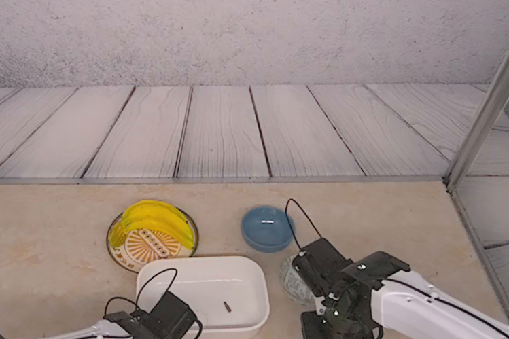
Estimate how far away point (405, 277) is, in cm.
60.2
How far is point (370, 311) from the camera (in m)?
0.613
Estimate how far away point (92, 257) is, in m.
1.089
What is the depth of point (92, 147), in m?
1.202
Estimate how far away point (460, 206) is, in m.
1.244
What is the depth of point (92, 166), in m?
1.243
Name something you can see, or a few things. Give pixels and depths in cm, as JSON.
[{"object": "blue ceramic bowl", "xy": [266, 229], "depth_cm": 112.0}, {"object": "yellow banana bunch", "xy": [162, 215], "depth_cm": 108.5}]
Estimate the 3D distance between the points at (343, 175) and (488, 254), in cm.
36.1
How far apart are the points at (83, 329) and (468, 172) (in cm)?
102.6
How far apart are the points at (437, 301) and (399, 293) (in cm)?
3.9
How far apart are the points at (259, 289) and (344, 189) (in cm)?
39.3
